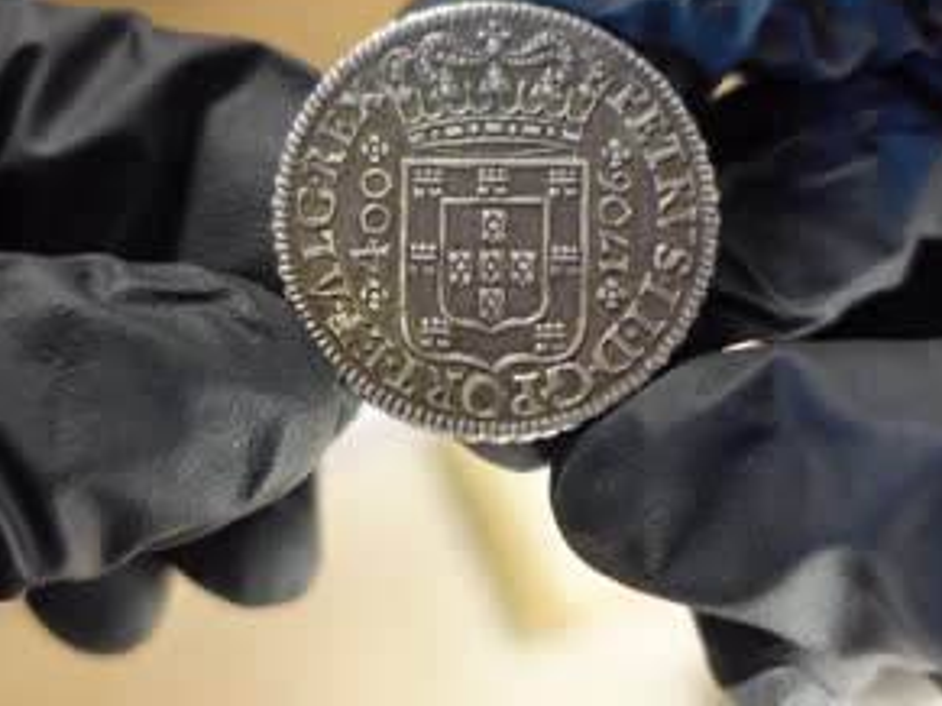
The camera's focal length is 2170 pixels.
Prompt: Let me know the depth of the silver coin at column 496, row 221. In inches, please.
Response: 7.1 in

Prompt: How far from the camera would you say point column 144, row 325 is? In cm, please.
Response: 17.5 cm

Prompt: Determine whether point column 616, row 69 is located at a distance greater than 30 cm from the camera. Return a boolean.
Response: False

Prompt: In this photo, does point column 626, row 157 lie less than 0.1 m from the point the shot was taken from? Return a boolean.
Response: False

